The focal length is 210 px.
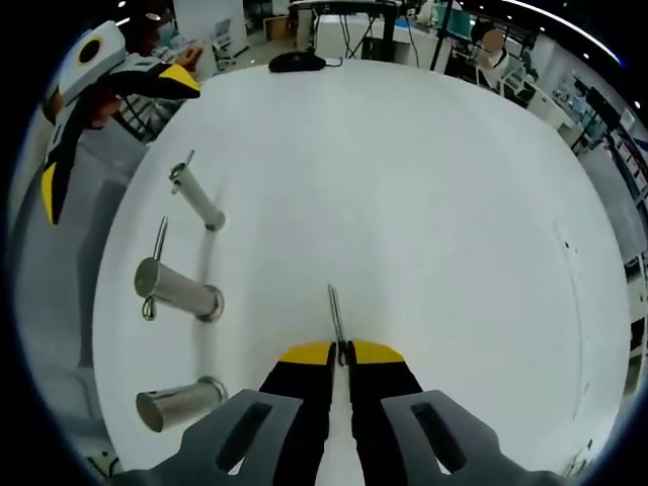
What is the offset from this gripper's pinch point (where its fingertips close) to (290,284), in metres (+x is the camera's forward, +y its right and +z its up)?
(0.010, -0.033, 0.038)

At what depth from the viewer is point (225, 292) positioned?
131mm

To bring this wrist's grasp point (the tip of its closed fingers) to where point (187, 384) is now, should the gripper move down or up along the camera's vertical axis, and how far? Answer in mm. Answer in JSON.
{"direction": "down", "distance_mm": 34}

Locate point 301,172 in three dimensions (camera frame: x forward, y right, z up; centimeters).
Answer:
(17.7, -2.9, 6.5)

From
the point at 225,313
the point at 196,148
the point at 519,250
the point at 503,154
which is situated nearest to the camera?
the point at 225,313

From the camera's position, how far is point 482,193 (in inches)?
7.04

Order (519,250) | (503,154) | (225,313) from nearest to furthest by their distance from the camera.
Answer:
1. (225,313)
2. (519,250)
3. (503,154)

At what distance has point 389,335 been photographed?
12.3 centimetres

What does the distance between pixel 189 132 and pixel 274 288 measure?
0.26 meters

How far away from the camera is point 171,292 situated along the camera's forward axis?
7.8 centimetres

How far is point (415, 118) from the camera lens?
0.751 ft

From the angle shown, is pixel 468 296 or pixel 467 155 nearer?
pixel 468 296

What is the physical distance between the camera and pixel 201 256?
14.1 centimetres

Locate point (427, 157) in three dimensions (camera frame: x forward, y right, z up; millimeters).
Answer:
(194, 97, 93)

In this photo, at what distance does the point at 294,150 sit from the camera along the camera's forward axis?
190mm

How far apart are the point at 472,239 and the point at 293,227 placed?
0.482 feet

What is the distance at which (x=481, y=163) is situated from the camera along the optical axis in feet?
0.66

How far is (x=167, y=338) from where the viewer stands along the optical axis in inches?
4.42

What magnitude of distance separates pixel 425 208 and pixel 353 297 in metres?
0.10

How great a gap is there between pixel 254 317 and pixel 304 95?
0.935 ft

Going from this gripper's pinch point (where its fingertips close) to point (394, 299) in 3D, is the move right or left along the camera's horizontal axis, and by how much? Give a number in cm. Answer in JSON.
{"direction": "right", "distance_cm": 3.5}

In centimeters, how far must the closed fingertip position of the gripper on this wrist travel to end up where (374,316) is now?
2.8

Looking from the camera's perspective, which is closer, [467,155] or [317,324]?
[317,324]

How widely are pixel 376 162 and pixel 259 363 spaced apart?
18.8cm

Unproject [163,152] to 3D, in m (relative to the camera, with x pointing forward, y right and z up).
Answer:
(0.199, -0.232, 0.129)

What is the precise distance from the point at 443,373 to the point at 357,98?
32.1 cm

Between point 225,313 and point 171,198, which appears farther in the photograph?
point 171,198
